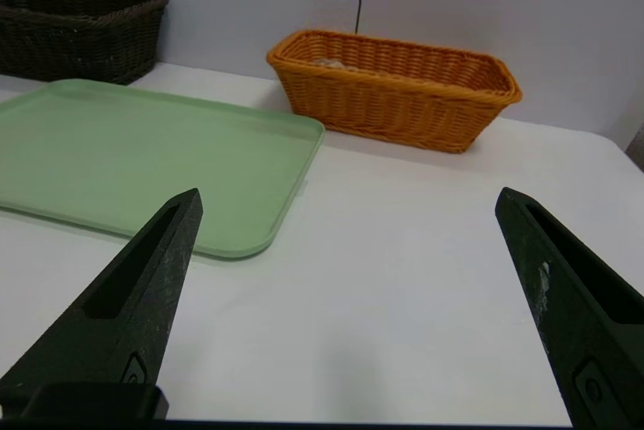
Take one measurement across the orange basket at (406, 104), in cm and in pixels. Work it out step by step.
Actual span ≈ 25.2 cm
Edges: (277, 75), (503, 108)
Span in pixels = √((503 − 277)² + (108 − 75)²) = 228 px
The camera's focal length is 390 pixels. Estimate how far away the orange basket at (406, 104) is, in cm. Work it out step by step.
Depth = focal length × actual span / span in pixels = 390 × 25.2 / 228 = 43.1 cm
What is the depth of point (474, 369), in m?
0.237
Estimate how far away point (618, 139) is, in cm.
58.7
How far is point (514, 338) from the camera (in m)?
0.258
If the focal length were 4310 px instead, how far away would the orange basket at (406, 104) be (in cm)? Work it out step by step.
Depth = focal length × actual span / span in pixels = 4310 × 25.2 / 228 = 476.4 cm
